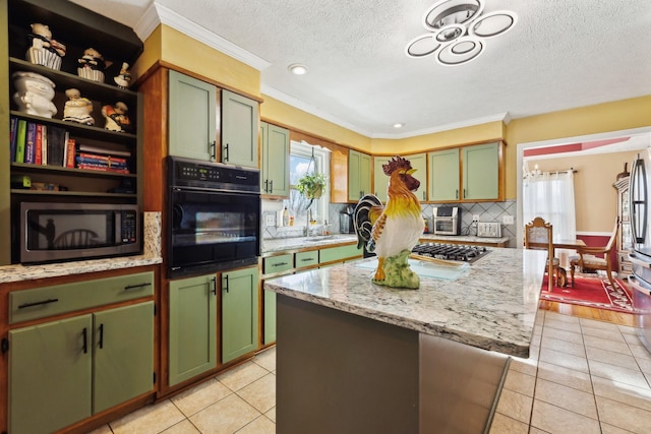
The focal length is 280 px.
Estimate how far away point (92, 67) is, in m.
1.886
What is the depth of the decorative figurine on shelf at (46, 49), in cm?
165.6
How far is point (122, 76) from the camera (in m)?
2.004
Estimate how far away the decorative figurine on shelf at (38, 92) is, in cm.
164.3
